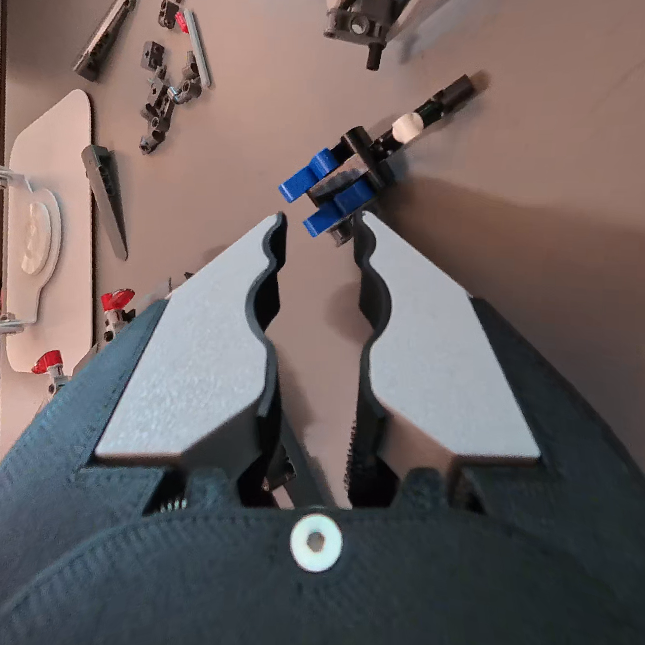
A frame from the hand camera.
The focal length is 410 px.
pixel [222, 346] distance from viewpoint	83 millimetres.
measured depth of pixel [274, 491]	180 millimetres.
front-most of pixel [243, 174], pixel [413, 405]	Pixel [413, 405].
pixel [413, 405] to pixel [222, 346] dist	38 millimetres.
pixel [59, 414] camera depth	71 millimetres.
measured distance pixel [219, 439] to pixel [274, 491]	121 millimetres.
